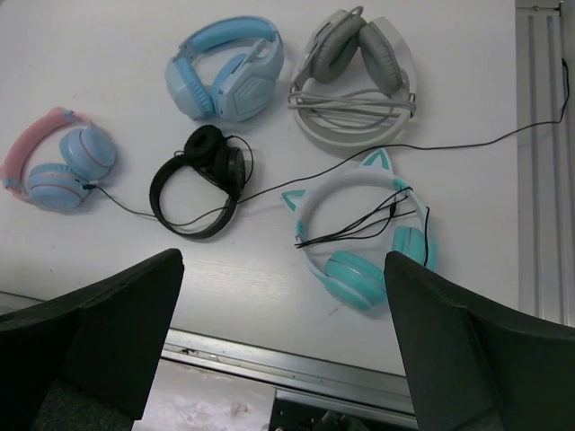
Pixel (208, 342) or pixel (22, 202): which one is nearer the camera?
Pixel (208, 342)
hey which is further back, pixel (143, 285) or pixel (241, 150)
Pixel (241, 150)
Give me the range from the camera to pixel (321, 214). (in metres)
0.521 metres
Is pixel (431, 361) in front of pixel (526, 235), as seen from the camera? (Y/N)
Y
